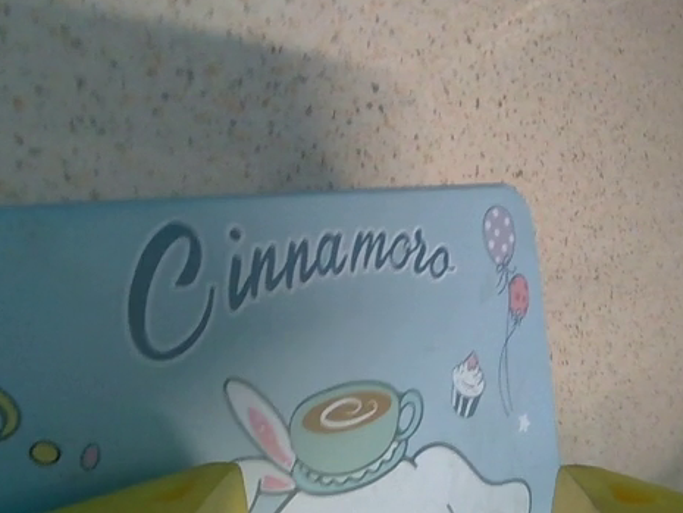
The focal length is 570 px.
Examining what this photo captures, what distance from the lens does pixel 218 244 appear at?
0.346 ft

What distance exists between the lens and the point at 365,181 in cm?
23.2

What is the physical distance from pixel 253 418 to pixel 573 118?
0.318 m

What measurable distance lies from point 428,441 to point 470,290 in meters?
0.041

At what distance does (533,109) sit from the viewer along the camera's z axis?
0.322 metres

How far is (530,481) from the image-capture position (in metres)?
0.162

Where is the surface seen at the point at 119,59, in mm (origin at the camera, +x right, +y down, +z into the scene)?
(-64, -57, 174)

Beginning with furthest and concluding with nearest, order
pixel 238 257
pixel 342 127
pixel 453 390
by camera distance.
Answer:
pixel 342 127 → pixel 453 390 → pixel 238 257

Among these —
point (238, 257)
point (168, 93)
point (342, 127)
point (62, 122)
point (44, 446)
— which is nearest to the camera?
point (44, 446)

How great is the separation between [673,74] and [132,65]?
477 mm

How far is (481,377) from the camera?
0.493 ft

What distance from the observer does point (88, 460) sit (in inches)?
3.49

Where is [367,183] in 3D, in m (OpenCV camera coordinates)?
(0.011, -0.030, 0.234)

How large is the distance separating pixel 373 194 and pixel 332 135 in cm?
9.8

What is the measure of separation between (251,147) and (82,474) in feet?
0.436

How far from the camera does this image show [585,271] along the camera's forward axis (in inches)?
13.64

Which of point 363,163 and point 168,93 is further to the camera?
point 363,163

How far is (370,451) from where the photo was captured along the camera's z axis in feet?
0.407

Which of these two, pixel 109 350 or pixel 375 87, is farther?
pixel 375 87

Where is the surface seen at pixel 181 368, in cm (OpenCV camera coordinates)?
(-2.7, 1.9, 9.9)

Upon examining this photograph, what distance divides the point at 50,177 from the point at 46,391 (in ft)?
0.297

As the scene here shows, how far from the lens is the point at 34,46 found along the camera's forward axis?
0.160 metres
